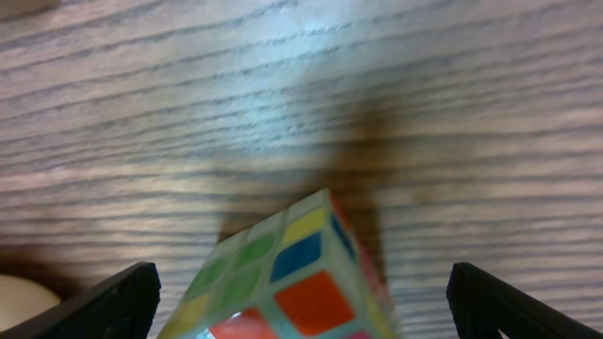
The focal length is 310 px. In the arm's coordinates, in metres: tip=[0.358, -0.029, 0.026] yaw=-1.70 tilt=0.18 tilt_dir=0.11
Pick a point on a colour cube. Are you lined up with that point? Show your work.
Colour cube: pixel (287, 283)
Spot straight below the gripper: (298, 280)
Error right in the picture ≈ -0.001 m
Error up in the picture ≈ 0.014 m
Picture right, in the arm's axes = (cos(yaw), sin(yaw)) = (cos(-1.70), sin(-1.70)) = (-0.129, -0.992)
Picture up, in the arm's axes = (-sin(yaw), cos(yaw)) = (0.992, -0.129)
Move = error right × picture right + error up × picture up = -0.001 × (-0.129, -0.992) + 0.014 × (0.992, -0.129) = (0.014, -0.001) m
Target = tip + move = (0.358, -0.029) + (0.014, -0.001) = (0.372, -0.030) m
Distance to move = √(0.014² + (-0.001)²) = 0.014 m
Lined up (within 0.02 m)? 0.014 < 0.02, so yes
